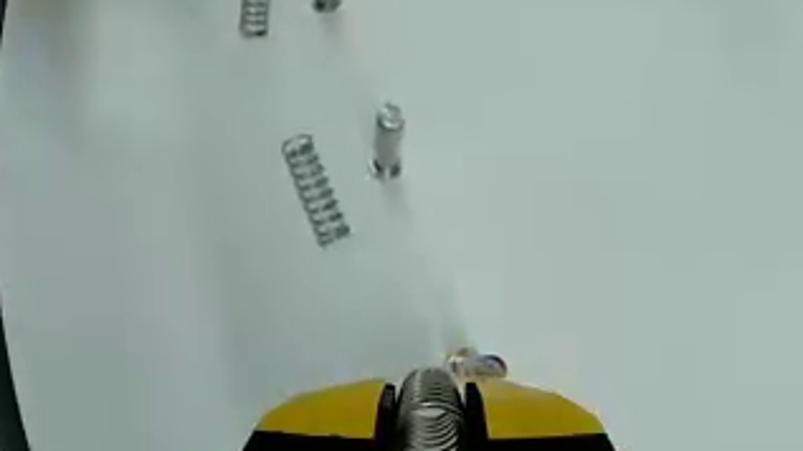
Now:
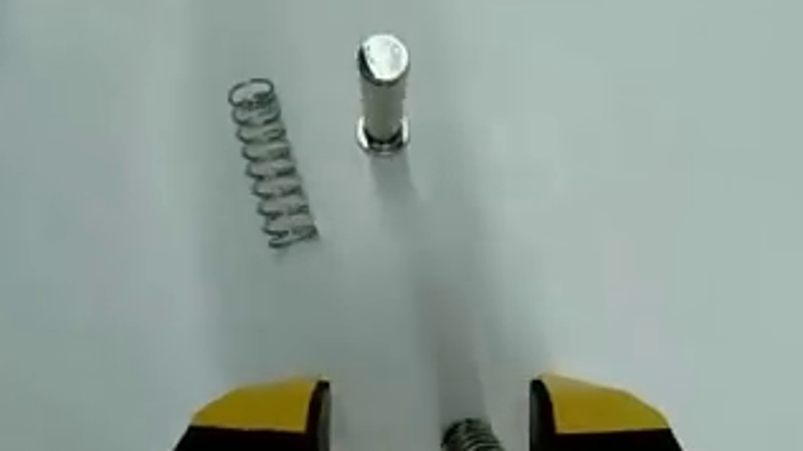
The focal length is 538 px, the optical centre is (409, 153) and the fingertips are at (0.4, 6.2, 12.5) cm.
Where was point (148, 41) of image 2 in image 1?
[215, 115]
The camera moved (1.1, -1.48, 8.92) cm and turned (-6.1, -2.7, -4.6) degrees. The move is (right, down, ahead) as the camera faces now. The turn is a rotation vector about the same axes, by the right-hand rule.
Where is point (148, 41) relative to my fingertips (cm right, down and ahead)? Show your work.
In image 1: (215, 115)
Lens distortion: too large to triangulate
Depth by eye: about 17.9 cm
Right of the camera: about -9.7 cm
Down from the camera: about -4.1 cm
Offset = (right, down, depth) - fingertips = (-9.7, -4.1, 17.9) - (0.4, 6.2, 12.5) = (-10.1, -10.3, 5.4) cm
Between the fingers? no
